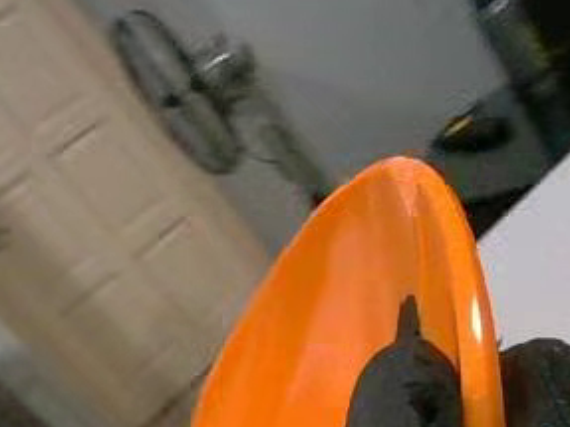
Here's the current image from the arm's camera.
**How much further from the camera does the spot at (429, 193) appear to be than the spot at (557, 348)? I need it in m. Answer in a sentence.**
With the spot at (557, 348) set to zero depth, the spot at (429, 193) sits at 0.031 metres.

